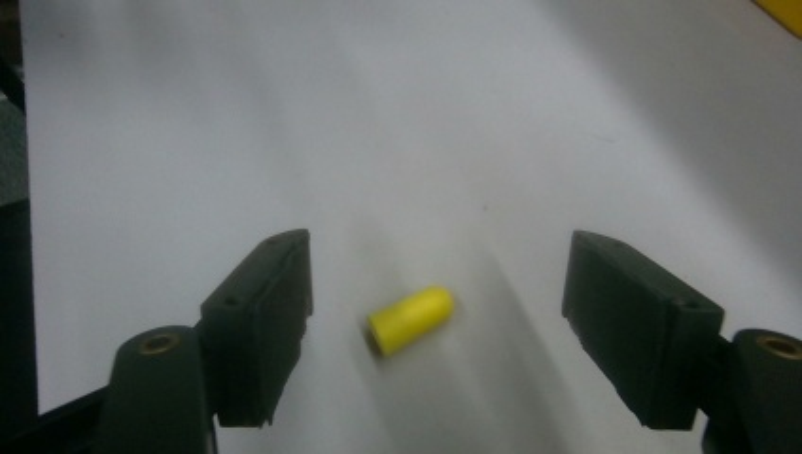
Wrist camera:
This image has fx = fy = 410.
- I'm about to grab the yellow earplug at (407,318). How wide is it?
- about 1.1 cm
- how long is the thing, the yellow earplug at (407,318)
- about 2.4 cm
